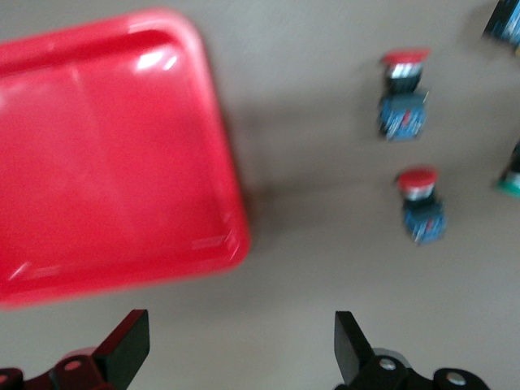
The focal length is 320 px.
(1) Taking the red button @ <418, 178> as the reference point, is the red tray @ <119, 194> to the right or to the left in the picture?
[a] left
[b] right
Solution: a
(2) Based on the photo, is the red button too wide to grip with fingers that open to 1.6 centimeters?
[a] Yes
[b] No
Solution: a
